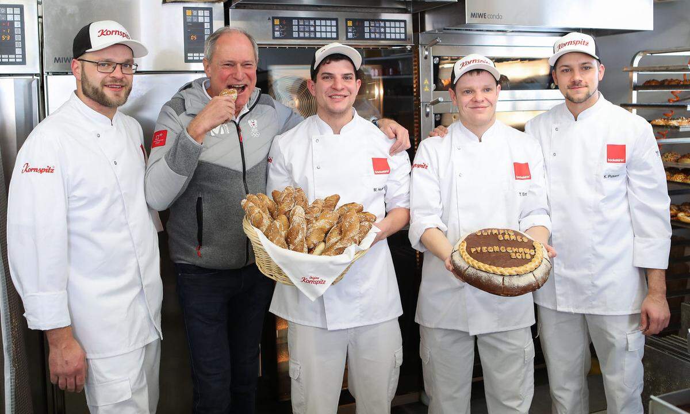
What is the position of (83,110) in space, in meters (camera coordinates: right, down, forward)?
(-0.92, -0.34, 2.13)

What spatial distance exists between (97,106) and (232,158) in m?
0.52

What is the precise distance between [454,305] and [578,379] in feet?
2.21

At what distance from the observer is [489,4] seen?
2.96 m

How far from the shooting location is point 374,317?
93.5 inches

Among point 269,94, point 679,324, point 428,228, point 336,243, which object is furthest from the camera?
point 679,324

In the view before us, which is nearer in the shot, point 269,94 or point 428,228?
point 428,228

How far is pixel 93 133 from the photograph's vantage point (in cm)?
213

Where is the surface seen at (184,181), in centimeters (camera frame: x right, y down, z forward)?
(-58, -9, 219)

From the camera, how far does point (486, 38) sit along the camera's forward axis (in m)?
3.29

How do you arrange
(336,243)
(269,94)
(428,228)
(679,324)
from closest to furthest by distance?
(336,243), (428,228), (269,94), (679,324)

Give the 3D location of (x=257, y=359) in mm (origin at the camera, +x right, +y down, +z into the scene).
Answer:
(-385, 668, 2676)

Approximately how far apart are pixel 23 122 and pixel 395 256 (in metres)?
1.87

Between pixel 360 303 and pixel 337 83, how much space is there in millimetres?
847

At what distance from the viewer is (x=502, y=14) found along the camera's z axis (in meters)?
3.01

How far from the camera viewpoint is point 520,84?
11.3 ft

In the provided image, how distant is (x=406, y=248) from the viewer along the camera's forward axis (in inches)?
128

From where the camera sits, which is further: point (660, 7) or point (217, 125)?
point (660, 7)

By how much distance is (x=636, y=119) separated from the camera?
8.19ft

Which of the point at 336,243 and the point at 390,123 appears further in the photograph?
the point at 390,123

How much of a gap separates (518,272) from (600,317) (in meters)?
0.69

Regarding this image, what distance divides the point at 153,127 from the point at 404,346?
1737 millimetres

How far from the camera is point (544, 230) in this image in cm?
241
